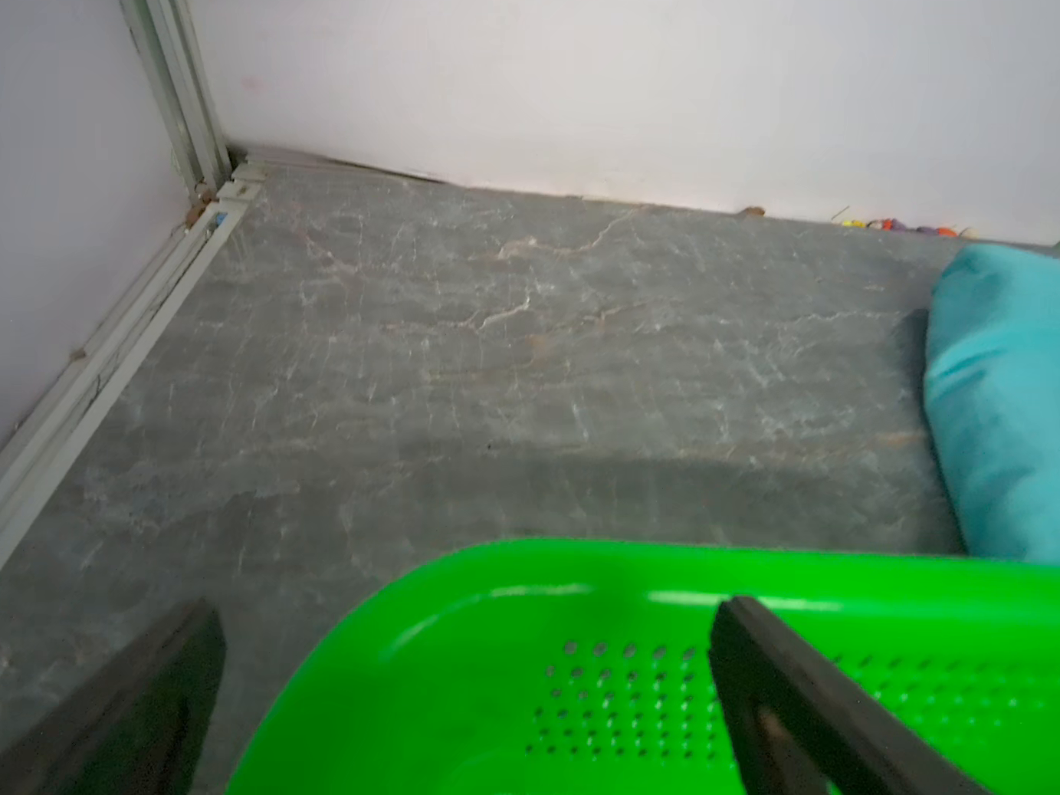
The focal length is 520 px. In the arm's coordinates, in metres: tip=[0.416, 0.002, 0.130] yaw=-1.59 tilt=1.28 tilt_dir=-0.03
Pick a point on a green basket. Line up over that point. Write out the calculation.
Green basket: at (515, 675)
Where the gripper would land: (444, 757)
Offset right in the image ≈ 0.017 m
Offset up in the image ≈ 0.006 m
Image right, in the arm's axes = (cos(yaw), sin(yaw)) = (cos(-1.59), sin(-1.59)) = (-0.019, -1.000)
Image up, in the arm's axes = (-sin(yaw), cos(yaw)) = (1.000, -0.019)
Move = offset right × image right + offset up × image up = 0.017 × (-0.019, -1.000) + 0.006 × (1.000, -0.019) = (0.006, -0.017) m
Target = tip + move = (0.416, 0.002) + (0.006, -0.017) = (0.422, -0.015) m
Length of the move = √(0.006² + (-0.017)²) = 0.018 m
Lined up before moving (within 0.02 m)? 0.018 < 0.02, so yes
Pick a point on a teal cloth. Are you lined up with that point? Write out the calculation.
Teal cloth: at (1057, 343)
Where the gripper would land: (444, 757)
Offset right in the image ≈ 0.318 m
Offset up in the image ≈ 0.157 m
Image right, in the arm's axes = (cos(yaw), sin(yaw)) = (cos(-1.59), sin(-1.59)) = (-0.019, -1.000)
Image up, in the arm's axes = (-sin(yaw), cos(yaw)) = (1.000, -0.019)
Move = offset right × image right + offset up × image up = 0.318 × (-0.019, -1.000) + 0.157 × (1.000, -0.019) = (0.151, -0.321) m
Target = tip + move = (0.416, 0.002) + (0.151, -0.321) = (0.567, -0.319) m
Length of the move = √(0.151² + (-0.321)²) = 0.355 m
Lined up (within 0.02 m)? 0.355 ≥ 0.02, so no
